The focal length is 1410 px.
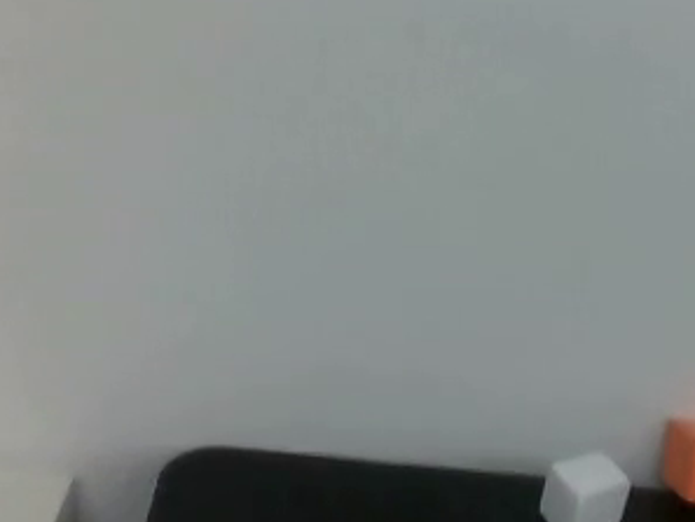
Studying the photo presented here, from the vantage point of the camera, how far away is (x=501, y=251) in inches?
26.98

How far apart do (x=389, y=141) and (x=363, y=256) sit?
6.5 cm

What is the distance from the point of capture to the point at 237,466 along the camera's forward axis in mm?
745

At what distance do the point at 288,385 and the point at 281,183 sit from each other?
0.12m

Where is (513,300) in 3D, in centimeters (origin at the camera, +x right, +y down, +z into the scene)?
(8.3, 2.0, 70.1)

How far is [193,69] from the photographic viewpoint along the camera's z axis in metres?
0.64

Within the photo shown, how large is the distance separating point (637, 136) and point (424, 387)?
6.96 inches

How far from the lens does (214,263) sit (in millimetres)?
694

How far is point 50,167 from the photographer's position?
0.67 m

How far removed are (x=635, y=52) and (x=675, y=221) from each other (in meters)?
0.09

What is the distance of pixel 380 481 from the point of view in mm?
743

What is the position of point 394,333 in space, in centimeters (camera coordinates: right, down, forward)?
(2.4, 3.7, 71.3)

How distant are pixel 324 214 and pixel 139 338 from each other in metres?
0.12

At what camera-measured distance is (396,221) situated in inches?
26.66

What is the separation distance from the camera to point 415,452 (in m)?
0.76

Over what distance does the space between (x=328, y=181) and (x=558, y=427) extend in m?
0.19

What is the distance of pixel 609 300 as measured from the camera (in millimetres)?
699

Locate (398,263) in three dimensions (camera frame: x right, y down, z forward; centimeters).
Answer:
(2.5, 0.1, 69.0)
